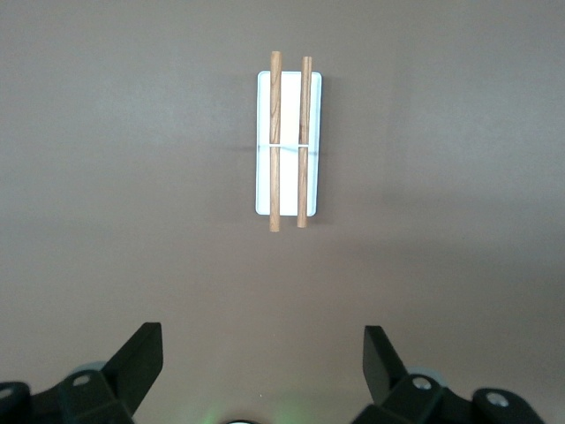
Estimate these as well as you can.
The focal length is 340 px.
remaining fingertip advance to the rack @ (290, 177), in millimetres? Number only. 398
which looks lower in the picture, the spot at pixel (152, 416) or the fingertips the spot at pixel (152, 416)
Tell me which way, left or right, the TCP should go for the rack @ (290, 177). right
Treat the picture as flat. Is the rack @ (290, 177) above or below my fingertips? above
